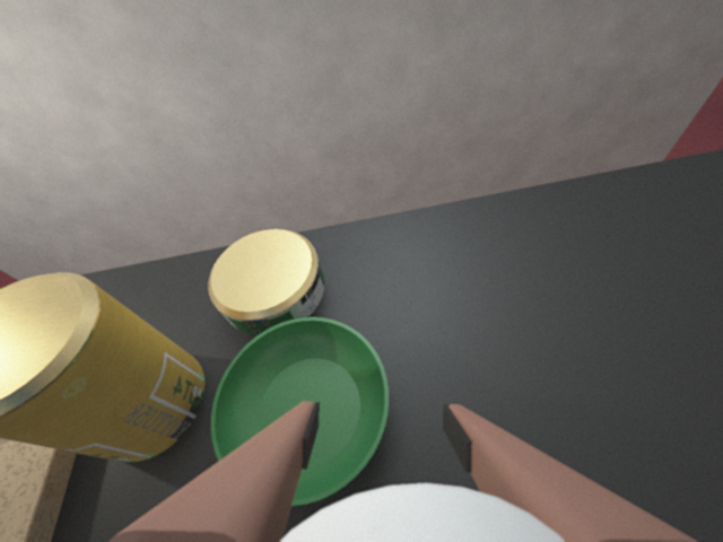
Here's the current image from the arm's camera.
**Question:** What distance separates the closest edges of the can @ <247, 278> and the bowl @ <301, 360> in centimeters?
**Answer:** 0.7 cm.

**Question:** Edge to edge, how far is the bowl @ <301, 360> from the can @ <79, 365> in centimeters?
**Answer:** 2.2 cm.

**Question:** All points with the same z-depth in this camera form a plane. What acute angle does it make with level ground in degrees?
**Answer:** 37 deg.

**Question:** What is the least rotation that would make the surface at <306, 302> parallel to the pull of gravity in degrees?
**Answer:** 1 deg.

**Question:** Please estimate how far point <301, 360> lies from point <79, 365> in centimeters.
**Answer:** 12.4 cm.

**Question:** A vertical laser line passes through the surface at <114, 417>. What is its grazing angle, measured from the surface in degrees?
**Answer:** 0 deg.

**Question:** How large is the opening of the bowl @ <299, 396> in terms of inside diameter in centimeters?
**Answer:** 10.1 cm.

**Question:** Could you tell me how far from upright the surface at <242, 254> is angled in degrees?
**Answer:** 90 deg.

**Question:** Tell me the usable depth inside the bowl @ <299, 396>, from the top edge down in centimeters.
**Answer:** 2.5 cm.

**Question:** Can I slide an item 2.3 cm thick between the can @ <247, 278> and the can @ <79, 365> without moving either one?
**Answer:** Yes.

